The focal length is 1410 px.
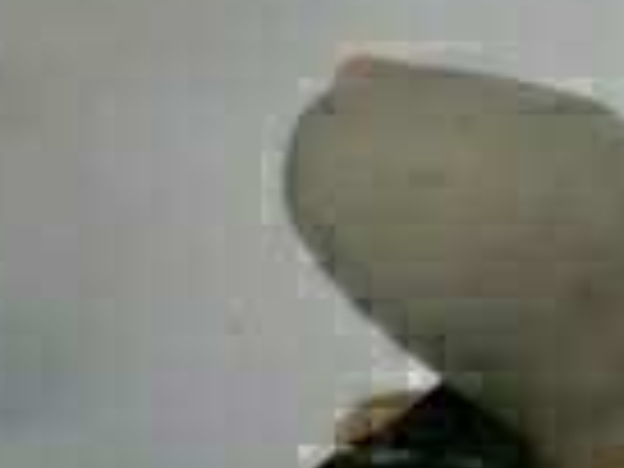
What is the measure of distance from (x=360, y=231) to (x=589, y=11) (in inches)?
11.44

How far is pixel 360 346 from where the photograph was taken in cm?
43.8

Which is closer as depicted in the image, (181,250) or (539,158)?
(539,158)

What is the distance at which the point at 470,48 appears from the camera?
437 millimetres

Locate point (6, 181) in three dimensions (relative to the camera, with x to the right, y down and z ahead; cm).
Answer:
(-9.6, -1.7, 44.8)

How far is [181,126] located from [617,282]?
11.70 inches

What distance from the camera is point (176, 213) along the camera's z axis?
44.5cm

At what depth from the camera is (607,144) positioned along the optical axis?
163 mm

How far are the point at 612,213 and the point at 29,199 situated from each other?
313 millimetres

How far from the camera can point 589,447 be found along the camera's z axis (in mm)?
161

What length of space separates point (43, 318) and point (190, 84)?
0.087 m

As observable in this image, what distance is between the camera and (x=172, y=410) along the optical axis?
0.442 m

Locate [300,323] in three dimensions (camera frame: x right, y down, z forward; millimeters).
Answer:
(-4, 28, 439)

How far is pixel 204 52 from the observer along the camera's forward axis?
0.443m

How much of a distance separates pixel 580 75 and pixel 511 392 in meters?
0.287

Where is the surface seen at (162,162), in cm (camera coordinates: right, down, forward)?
(-4.7, -2.2, 44.5)

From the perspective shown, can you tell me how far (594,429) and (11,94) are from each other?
31.9cm

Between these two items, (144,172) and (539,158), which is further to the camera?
(144,172)

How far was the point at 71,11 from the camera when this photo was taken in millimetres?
444

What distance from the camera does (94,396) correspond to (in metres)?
0.444
